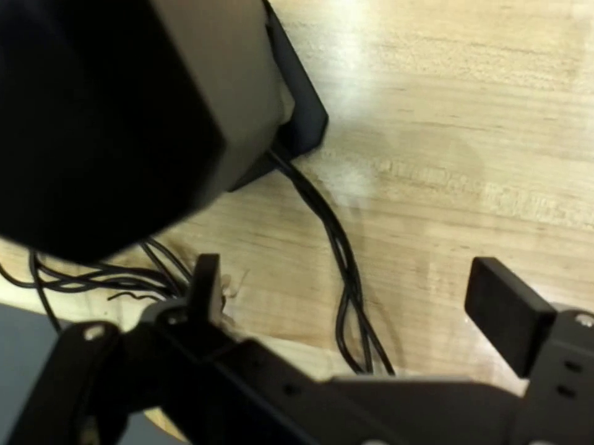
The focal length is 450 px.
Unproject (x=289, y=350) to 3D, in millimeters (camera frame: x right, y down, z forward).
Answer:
(-4, 65, 229)

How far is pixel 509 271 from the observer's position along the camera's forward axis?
14.8 centimetres

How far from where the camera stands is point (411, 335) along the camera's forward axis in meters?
0.220

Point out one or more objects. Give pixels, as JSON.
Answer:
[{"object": "black speaker", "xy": [113, 111]}]

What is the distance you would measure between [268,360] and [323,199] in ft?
0.422

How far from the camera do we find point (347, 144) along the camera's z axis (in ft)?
0.692

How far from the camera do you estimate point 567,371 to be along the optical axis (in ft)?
0.306

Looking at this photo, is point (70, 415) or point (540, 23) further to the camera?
point (540, 23)

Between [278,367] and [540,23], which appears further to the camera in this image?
[540,23]

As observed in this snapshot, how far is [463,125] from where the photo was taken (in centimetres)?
20.4

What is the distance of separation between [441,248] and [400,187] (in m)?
0.033

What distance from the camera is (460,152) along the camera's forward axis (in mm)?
206

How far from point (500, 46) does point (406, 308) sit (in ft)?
0.397

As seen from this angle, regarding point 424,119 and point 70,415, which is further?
point 424,119

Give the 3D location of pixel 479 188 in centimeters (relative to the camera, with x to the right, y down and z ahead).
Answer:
(8.0, -1.5, 20.7)

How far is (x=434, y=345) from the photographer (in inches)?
8.65

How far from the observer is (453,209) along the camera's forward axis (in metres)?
0.209

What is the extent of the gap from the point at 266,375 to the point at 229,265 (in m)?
0.144
